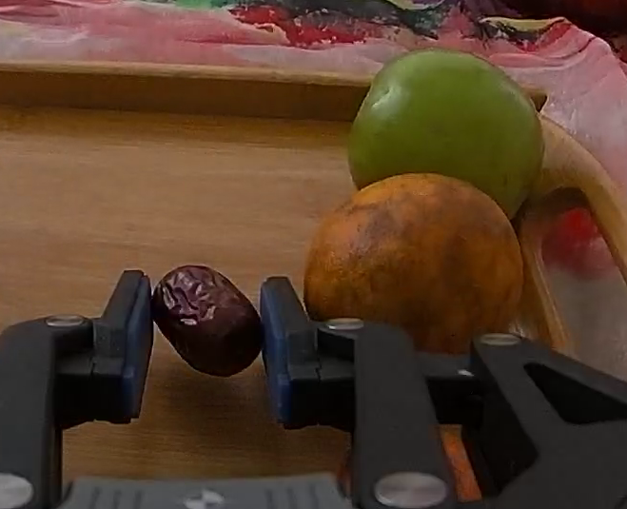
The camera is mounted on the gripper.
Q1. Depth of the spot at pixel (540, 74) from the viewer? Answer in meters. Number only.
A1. 0.323

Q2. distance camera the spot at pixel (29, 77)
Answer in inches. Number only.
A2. 10.2

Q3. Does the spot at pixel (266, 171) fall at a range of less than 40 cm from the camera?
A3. yes

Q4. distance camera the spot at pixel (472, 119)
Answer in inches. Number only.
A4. 7.4

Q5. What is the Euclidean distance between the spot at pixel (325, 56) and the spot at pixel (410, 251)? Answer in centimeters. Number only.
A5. 20.7

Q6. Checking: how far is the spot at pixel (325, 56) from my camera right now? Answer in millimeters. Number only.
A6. 334

